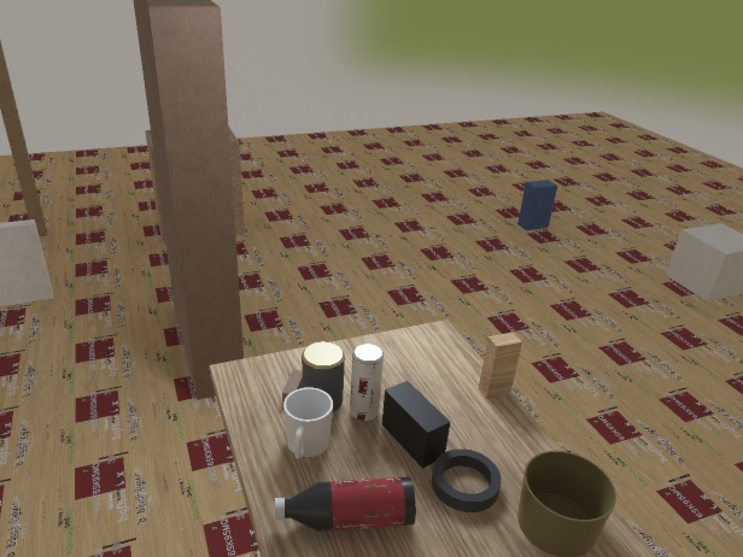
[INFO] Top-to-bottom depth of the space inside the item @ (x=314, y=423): 3.0 inches
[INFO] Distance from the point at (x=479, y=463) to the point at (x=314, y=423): 10.7 inches
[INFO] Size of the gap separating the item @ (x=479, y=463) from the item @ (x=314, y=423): 6.9 inches
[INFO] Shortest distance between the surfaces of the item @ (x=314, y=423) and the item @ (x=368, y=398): 2.2 inches
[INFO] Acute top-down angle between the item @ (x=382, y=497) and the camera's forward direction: 80 deg
